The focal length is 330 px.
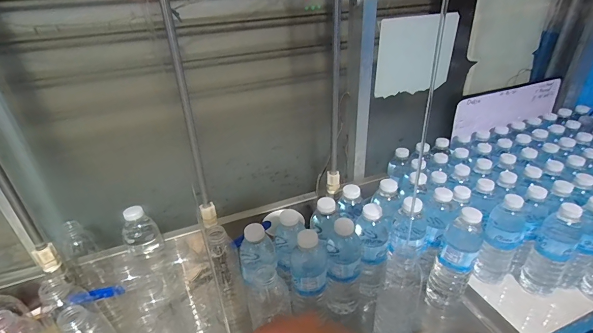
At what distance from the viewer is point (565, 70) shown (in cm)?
99.8

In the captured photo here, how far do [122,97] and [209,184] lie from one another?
27.6 cm

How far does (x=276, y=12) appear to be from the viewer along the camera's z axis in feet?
2.642

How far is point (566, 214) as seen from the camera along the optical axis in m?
0.573

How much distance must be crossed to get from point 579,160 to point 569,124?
19.8 centimetres

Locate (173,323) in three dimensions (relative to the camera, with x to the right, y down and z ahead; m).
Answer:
(-0.207, 0.263, 0.547)

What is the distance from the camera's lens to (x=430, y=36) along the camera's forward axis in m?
0.721

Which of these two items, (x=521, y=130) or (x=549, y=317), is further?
(x=521, y=130)

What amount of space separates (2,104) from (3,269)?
1.212ft

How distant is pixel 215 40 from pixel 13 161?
47.8cm

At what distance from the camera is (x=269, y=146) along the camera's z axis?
2.480 feet

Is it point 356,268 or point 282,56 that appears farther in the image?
point 282,56

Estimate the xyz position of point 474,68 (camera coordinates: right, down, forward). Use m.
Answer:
(0.432, -0.238, 0.791)

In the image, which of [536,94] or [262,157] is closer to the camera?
[262,157]

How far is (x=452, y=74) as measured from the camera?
30.96 inches

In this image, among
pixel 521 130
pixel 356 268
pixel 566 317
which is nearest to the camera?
pixel 356 268

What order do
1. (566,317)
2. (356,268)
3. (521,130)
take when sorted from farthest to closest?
(521,130) → (566,317) → (356,268)

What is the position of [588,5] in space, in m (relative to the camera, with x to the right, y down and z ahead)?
(0.746, -0.413, 0.835)

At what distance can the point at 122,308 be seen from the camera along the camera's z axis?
2.088 feet

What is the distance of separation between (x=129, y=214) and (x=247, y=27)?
19.92 inches

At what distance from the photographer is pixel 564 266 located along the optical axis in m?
0.644

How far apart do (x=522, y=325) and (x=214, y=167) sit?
0.776 m

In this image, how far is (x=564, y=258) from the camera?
59.7cm
